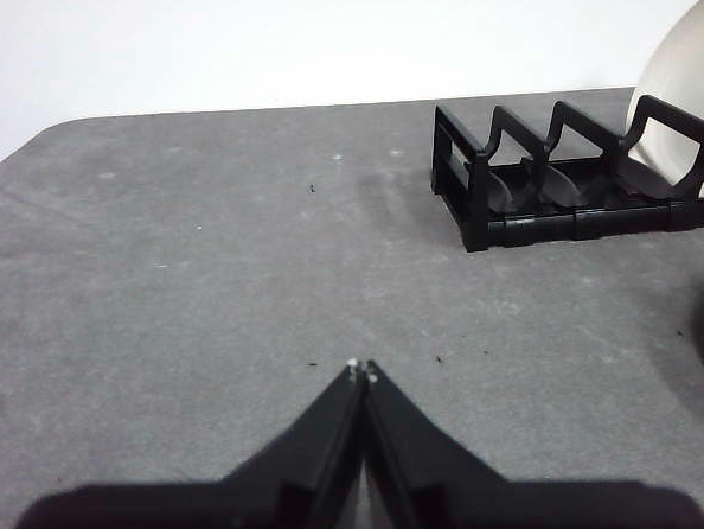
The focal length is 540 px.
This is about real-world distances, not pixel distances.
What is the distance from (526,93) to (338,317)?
0.562 m

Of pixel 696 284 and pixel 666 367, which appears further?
pixel 696 284

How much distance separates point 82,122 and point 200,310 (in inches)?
18.67

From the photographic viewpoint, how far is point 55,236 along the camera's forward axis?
1.456ft

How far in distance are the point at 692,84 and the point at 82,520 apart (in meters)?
0.562

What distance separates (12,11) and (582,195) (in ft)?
2.184

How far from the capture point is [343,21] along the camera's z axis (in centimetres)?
68.5

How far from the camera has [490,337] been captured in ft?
1.052

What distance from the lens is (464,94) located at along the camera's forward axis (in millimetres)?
752

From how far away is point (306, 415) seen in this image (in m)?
0.100

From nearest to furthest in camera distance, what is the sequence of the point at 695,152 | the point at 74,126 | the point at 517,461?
the point at 517,461 < the point at 695,152 < the point at 74,126

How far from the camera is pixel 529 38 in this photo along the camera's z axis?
723mm

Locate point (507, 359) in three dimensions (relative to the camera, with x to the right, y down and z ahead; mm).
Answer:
(88, 54, 303)

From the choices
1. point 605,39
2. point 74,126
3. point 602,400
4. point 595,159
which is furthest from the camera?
point 605,39

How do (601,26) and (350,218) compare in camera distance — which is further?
(601,26)

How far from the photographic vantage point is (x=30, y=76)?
26.70 inches

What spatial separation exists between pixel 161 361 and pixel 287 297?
0.089m

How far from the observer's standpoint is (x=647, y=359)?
0.984 feet

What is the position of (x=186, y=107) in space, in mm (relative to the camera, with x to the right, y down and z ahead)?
(-217, -207, 717)

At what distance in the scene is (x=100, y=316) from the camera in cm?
35.1

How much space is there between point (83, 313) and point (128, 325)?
37 millimetres

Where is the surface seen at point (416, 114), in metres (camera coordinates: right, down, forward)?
(0.082, -0.190, 0.682)

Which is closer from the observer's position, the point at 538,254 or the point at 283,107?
the point at 538,254
